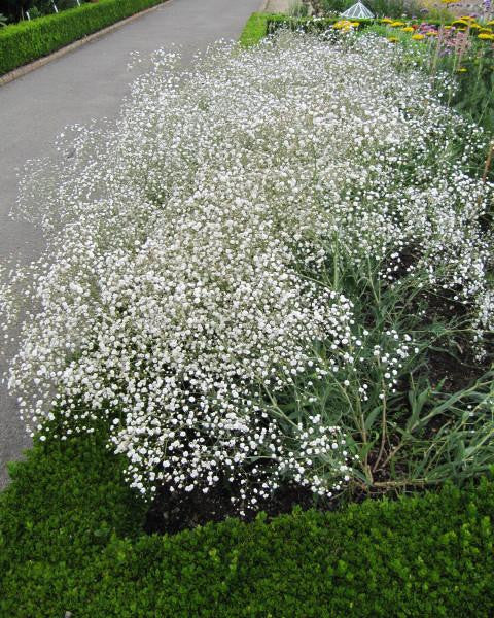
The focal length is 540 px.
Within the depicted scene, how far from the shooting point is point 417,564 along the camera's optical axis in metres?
2.75

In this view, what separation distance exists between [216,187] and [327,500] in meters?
2.76

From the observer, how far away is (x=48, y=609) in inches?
110

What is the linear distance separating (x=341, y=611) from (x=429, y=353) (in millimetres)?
2591

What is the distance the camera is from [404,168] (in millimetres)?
6258

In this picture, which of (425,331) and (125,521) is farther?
(425,331)

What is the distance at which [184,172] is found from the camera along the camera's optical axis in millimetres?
5742

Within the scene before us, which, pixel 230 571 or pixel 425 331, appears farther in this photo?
pixel 425 331

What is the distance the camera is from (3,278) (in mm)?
6180

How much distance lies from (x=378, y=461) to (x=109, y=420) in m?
1.92

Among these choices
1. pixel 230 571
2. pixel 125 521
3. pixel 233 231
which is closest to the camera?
pixel 230 571

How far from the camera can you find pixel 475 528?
289 centimetres

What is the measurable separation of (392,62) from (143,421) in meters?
7.77

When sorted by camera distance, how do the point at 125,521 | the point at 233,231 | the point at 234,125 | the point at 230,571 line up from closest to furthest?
the point at 230,571
the point at 125,521
the point at 233,231
the point at 234,125

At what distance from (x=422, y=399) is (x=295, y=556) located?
140cm

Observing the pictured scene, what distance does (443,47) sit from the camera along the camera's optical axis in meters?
10.1

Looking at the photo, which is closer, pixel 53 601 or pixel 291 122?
pixel 53 601

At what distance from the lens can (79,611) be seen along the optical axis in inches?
109

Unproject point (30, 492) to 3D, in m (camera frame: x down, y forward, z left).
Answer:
(1.17, 3.43, 1.38)

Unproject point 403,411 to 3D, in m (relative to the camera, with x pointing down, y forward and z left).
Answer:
(0.75, 3.94, -1.14)

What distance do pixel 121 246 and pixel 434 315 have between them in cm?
290

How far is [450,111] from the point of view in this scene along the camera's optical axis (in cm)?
715

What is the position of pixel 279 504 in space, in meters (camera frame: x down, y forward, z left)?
(1.33, 3.68, -0.22)
